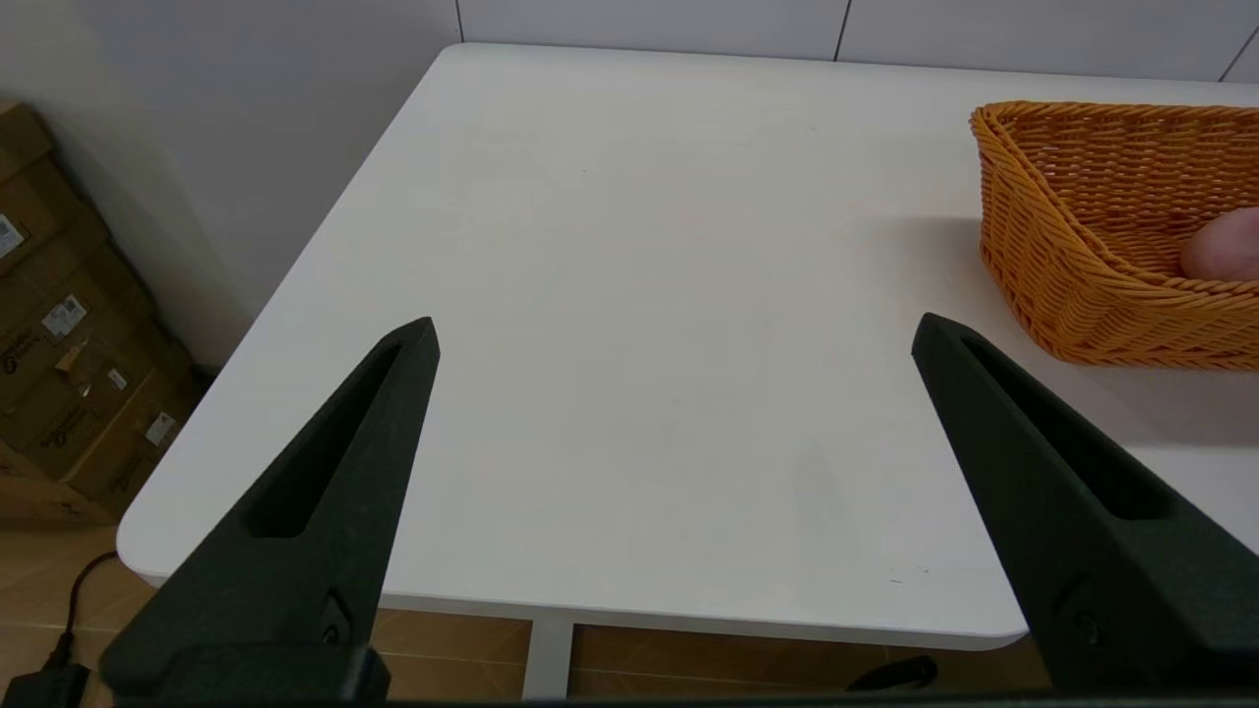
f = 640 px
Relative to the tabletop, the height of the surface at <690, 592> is 0.0 centimeters.
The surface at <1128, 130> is 7.6 centimeters above the tabletop.
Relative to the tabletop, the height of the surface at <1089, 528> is 20.2 centimeters.
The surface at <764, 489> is 0.0 centimeters above the tabletop.
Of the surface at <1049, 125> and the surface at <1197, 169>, the surface at <1197, 169> is lower.
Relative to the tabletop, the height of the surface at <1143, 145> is 6.6 centimeters.
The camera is 26.9 centimeters above the tabletop.
